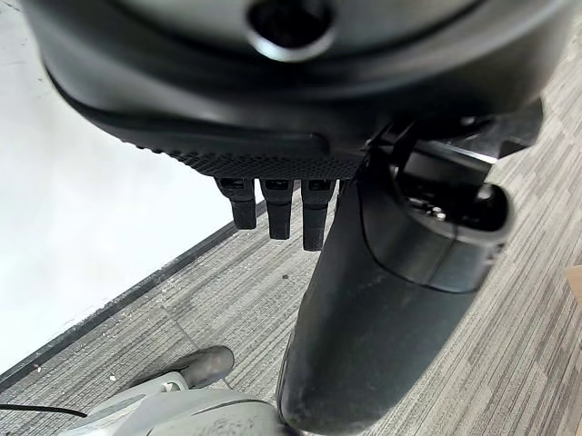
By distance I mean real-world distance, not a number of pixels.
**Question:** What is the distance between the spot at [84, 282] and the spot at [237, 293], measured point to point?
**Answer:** 28.3 cm.

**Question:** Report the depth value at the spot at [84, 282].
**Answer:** 49.2 cm.

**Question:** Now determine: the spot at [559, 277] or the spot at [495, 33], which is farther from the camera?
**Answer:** The spot at [559, 277].

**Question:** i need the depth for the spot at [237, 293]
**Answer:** 63.6 cm.

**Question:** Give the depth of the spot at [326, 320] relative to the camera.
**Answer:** 7.4 cm.

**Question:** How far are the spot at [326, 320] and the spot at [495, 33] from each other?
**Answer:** 6.7 cm.

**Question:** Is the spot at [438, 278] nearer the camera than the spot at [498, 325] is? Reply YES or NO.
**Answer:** YES.

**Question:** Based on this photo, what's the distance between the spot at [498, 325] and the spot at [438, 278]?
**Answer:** 111.5 cm.

